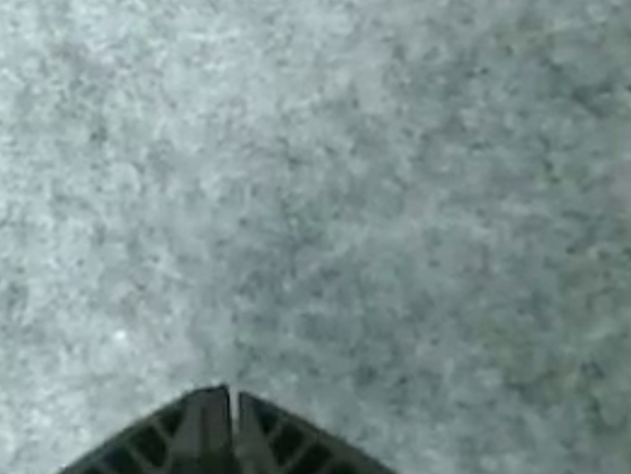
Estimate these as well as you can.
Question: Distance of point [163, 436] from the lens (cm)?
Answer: 11.9

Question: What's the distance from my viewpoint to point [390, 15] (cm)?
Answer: 15.4

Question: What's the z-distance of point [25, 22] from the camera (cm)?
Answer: 15.7

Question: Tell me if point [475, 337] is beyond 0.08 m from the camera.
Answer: Yes.

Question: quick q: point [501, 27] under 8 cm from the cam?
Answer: No.

